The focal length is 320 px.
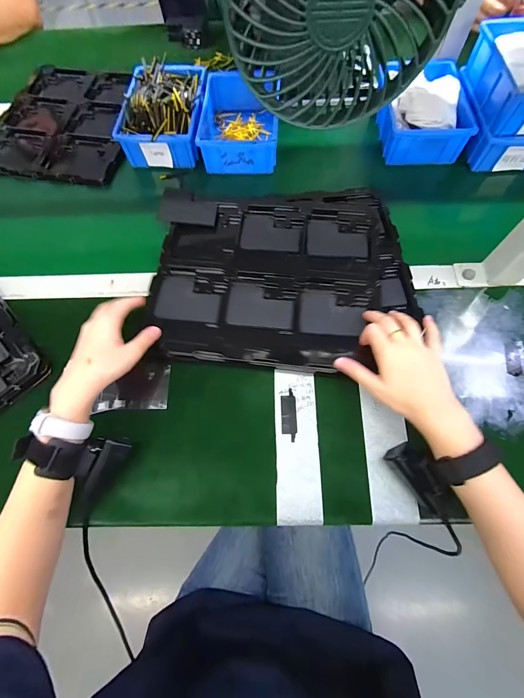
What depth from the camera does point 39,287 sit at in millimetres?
492

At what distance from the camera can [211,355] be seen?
40.7cm

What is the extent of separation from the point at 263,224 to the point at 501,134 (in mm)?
406

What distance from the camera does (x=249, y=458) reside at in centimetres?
38.4

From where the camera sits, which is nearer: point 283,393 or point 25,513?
point 25,513

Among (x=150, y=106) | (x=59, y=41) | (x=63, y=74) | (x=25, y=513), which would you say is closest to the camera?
(x=25, y=513)

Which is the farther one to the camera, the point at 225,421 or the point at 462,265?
the point at 462,265

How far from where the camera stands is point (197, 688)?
0.319 metres

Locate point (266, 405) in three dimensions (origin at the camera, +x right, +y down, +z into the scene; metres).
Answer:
(0.006, 0.073, 0.406)

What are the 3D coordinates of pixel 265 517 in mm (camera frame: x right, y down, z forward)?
(4, 190, 356)

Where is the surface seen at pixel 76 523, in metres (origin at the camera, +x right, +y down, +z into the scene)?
(-0.207, 0.195, 0.353)

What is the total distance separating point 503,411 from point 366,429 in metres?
0.176

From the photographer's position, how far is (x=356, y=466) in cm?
37.7

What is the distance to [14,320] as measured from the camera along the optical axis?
0.452 metres

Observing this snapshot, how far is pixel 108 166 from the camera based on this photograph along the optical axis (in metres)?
0.588

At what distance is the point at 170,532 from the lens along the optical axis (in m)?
1.171

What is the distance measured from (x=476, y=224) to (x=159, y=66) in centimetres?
69.8

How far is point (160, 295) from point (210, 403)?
0.568 ft

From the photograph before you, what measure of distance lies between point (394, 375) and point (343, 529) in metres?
0.292

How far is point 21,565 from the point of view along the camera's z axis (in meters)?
0.298

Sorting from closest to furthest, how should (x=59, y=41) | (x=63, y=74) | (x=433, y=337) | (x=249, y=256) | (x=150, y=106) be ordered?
(x=433, y=337), (x=249, y=256), (x=150, y=106), (x=63, y=74), (x=59, y=41)

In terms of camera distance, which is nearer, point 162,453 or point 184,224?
point 162,453

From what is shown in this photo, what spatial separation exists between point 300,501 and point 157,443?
0.607 feet
